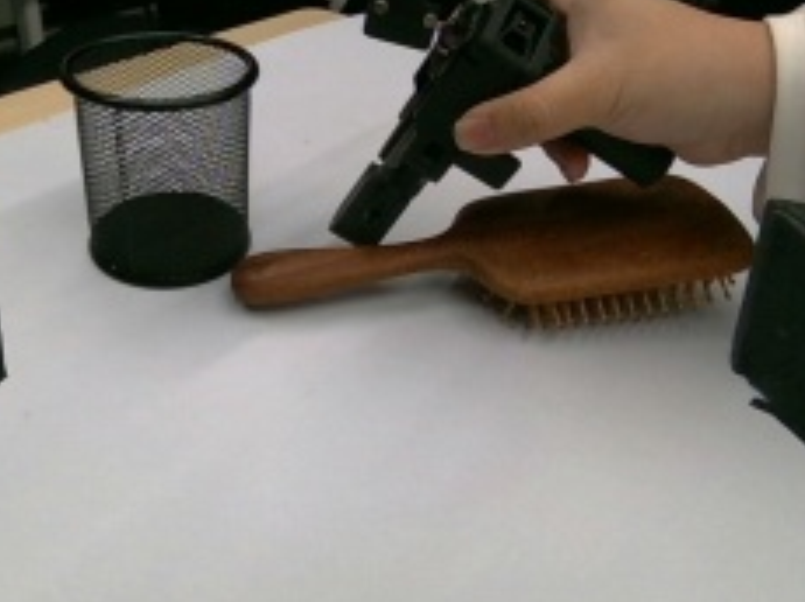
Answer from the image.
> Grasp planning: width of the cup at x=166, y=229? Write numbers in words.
three inches
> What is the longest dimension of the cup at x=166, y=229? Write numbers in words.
five inches
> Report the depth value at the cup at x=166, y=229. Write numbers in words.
fourteen inches
